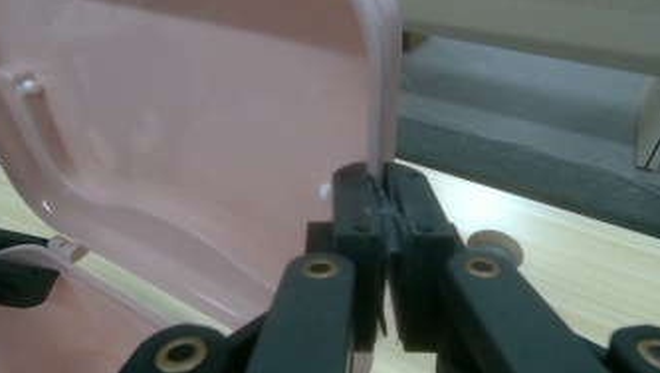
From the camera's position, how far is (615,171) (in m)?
1.44

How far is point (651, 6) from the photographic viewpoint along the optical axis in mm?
1161

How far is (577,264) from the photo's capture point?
374mm

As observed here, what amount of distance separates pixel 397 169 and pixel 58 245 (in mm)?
228

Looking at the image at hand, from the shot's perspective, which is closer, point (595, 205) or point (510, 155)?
point (595, 205)

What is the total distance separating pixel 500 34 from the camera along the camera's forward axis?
4.598 feet

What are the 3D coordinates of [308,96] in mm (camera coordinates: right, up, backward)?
(-8, 34, -163)

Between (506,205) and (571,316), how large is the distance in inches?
5.00

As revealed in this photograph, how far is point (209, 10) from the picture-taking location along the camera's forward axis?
169 mm

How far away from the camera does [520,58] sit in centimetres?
208.8

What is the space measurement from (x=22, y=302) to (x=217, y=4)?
19.4 cm

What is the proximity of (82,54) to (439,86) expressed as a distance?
183.1 cm

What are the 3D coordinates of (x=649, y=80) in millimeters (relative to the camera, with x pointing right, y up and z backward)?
(1253, 417, -1648)

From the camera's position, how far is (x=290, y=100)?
16.9 centimetres

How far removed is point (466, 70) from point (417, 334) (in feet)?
6.92

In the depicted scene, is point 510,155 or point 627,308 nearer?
point 627,308

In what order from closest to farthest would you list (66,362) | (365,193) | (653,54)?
(365,193)
(66,362)
(653,54)

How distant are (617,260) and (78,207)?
42.3 centimetres

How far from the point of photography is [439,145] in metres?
1.58

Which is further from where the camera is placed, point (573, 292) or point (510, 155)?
point (510, 155)

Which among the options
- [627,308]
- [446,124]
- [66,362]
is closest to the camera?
[66,362]

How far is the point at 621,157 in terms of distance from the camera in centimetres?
149.5

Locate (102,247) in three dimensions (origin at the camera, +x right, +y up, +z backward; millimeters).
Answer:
(-129, -34, -246)
